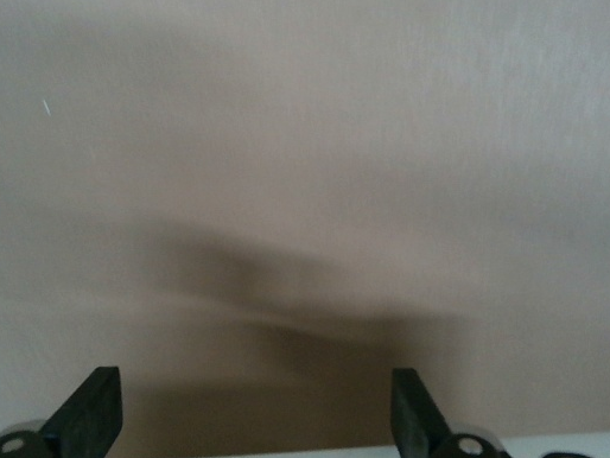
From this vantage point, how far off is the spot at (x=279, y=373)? Approx. 8.9 in
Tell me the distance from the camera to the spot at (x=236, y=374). Approx. 8.9 in
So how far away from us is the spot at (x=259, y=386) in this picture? Approx. 9.0 in
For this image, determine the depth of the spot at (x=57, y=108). Approx. 7.0 in
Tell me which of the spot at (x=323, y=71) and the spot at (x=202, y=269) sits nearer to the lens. The spot at (x=323, y=71)
